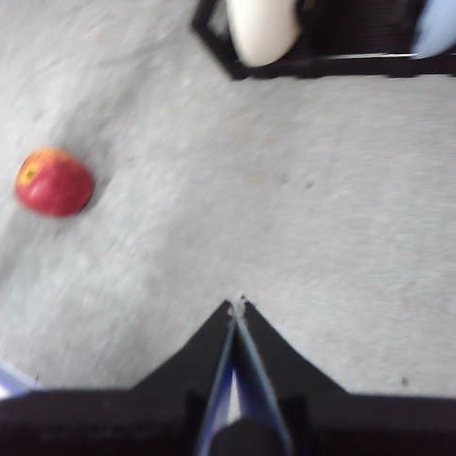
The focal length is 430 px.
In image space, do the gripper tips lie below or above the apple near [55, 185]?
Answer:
below
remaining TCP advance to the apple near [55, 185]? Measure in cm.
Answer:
30.9 cm
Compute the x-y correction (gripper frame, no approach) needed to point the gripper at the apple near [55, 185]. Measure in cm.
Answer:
left by 18.9 cm, down by 4.7 cm
